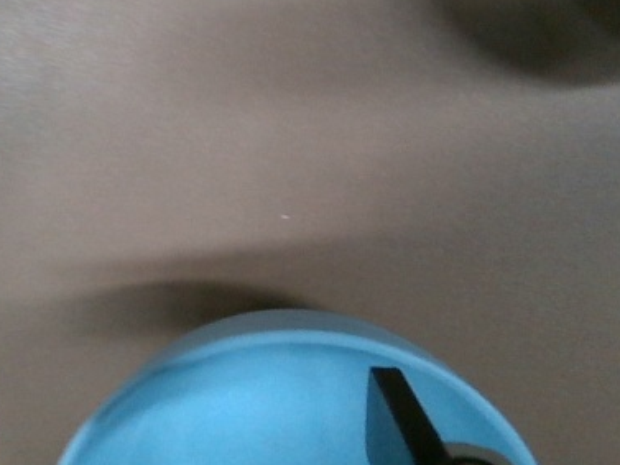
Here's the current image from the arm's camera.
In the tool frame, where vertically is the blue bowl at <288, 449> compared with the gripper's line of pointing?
3.3 cm down
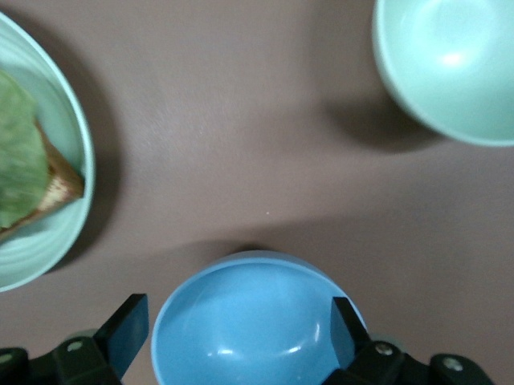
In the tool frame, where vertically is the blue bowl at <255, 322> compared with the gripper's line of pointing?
3.6 cm down
